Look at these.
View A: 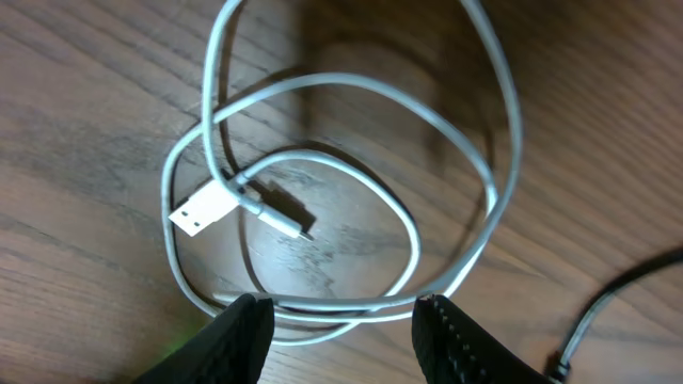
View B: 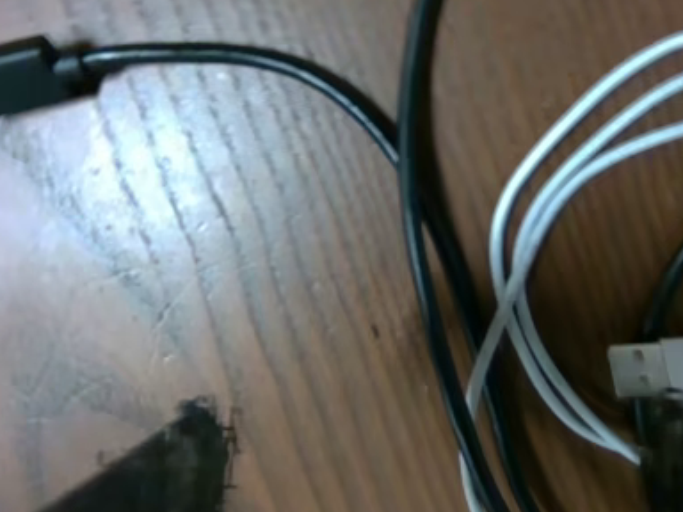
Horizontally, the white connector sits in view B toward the right.
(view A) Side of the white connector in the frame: left.
